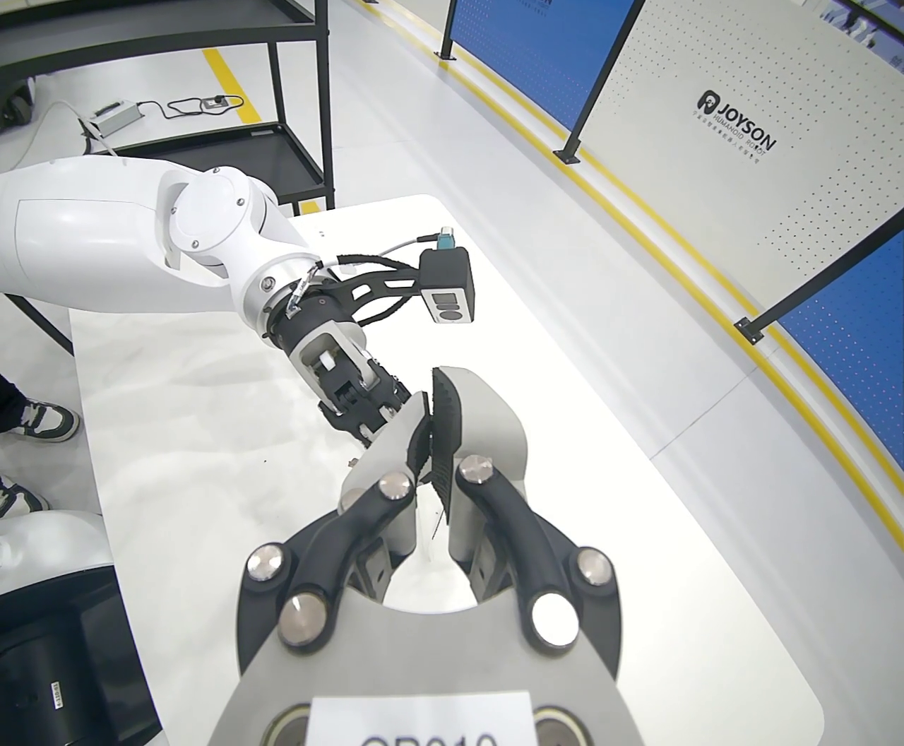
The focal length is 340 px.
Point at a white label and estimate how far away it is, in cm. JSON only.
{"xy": [500, 718], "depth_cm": 4.8}
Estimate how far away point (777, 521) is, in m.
1.199
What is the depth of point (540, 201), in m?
1.864
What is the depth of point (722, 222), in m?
1.670
